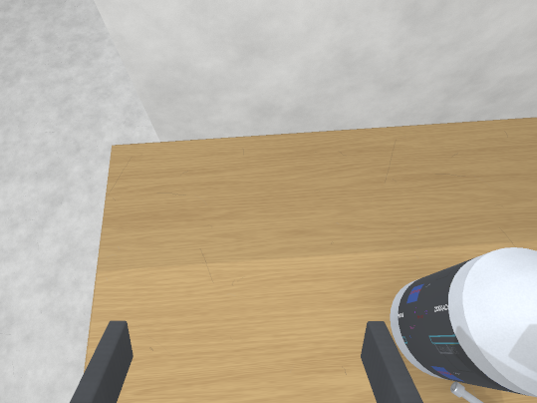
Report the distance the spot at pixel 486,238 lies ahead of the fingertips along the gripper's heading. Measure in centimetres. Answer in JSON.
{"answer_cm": 14}
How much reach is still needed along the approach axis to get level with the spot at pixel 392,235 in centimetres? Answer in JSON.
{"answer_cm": 14}
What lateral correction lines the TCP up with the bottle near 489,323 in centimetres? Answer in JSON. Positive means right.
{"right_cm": 11}
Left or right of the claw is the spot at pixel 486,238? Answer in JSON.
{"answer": "right"}
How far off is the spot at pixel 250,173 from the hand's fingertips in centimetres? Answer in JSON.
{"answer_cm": 19}
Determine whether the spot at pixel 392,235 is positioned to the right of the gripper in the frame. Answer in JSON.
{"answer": true}
